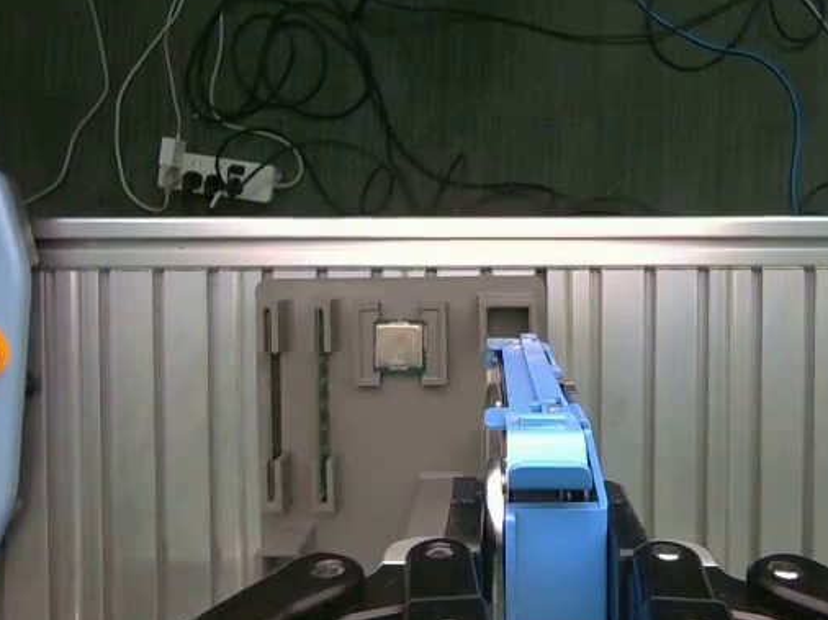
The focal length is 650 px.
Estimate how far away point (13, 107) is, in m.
1.316
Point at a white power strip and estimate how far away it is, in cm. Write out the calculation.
Pixel: (184, 172)
Opposite edges: (159, 162), (275, 183)
Size in pixels = sqrt((275 - 159)^2 + (183 - 162)^2) = 118 px
Physical size ≈ 22.6 cm
Depth = focal length * physical size / size in pixels = 650 * 22.6 / 118 = 124.5 cm
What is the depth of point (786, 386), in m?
0.478
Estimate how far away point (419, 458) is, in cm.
47.0
